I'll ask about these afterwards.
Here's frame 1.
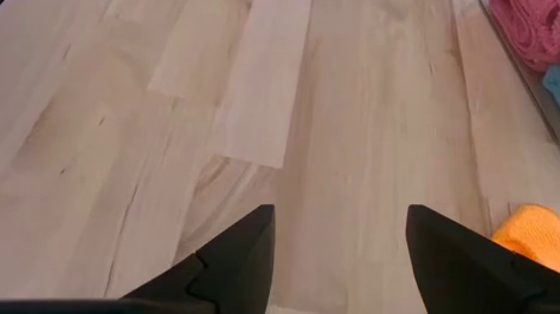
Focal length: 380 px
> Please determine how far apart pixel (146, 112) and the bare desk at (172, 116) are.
Around 15 mm
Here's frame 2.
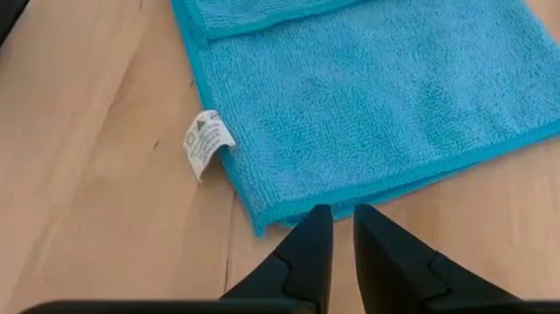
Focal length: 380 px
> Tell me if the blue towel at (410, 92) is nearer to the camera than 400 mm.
Yes
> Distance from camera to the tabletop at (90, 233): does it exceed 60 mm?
Yes
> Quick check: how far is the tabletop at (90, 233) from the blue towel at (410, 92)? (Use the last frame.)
Around 155 mm
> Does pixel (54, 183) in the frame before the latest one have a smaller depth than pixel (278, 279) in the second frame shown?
No
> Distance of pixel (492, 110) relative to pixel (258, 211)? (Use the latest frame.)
Around 129 mm
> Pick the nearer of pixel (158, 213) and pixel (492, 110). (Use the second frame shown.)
Pixel (158, 213)
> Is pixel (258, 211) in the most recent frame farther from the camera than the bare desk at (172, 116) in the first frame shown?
No
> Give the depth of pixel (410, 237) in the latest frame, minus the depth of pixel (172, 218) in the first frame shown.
-127 mm
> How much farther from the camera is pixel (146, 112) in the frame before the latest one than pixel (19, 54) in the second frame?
54 mm
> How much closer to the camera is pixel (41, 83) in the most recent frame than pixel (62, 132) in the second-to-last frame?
43 mm
